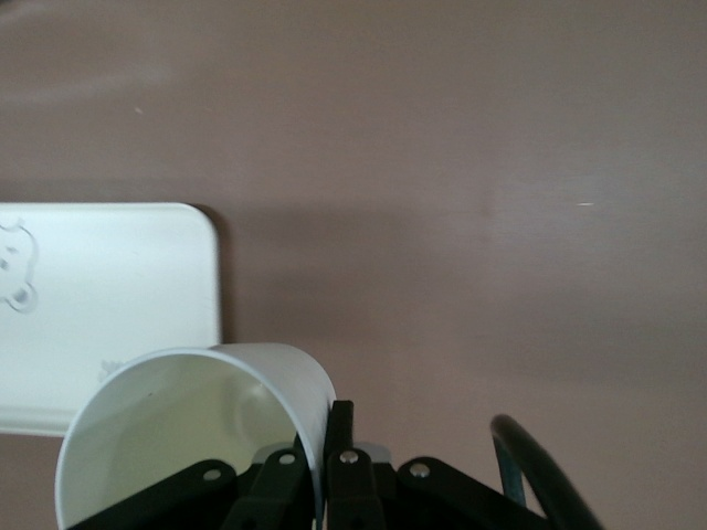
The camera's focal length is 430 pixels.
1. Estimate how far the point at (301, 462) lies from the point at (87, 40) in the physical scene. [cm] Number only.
42
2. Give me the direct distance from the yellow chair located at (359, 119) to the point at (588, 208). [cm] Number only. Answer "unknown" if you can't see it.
unknown
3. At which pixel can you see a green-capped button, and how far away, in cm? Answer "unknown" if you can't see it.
unknown
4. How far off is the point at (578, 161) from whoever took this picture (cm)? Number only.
33
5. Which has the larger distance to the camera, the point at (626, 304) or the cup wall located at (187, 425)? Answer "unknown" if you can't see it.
point at (626, 304)
